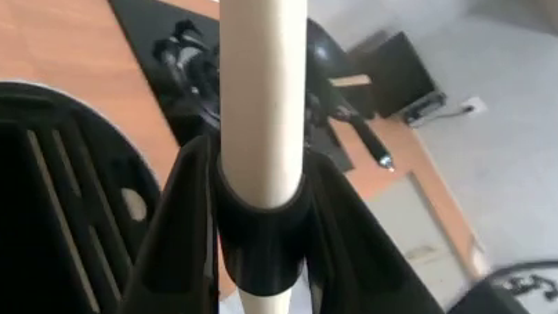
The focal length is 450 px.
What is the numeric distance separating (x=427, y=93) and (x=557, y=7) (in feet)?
1.614

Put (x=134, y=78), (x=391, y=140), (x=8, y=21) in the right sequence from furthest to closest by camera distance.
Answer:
(x=391, y=140), (x=134, y=78), (x=8, y=21)

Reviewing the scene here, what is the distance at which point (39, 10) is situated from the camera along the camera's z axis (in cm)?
53.1

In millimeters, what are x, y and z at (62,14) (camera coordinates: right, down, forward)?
(-287, -190, 568)

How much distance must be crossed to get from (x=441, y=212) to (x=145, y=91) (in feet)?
4.750

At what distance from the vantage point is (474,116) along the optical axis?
1.898 meters

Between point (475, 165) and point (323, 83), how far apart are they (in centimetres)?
120.3

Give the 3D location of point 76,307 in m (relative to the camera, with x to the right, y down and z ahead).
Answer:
(-0.082, 0.061, 0.170)

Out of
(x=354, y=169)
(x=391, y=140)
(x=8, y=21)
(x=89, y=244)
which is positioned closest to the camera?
(x=89, y=244)

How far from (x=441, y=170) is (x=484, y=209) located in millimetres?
225

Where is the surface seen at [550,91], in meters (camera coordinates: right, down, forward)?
(1.010, -0.241, 1.795)

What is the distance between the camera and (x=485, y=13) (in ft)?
6.129

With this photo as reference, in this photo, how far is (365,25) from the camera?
1541mm

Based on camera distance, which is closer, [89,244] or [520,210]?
[89,244]

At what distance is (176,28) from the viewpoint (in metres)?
0.732

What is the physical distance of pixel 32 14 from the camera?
0.518 meters

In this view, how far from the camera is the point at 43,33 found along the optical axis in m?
0.519

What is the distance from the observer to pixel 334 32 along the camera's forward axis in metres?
1.485

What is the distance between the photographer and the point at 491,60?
6.130ft

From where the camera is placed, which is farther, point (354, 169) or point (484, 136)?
point (484, 136)

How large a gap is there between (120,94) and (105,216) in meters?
0.429

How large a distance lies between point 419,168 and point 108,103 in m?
1.459

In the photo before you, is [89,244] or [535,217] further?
[535,217]
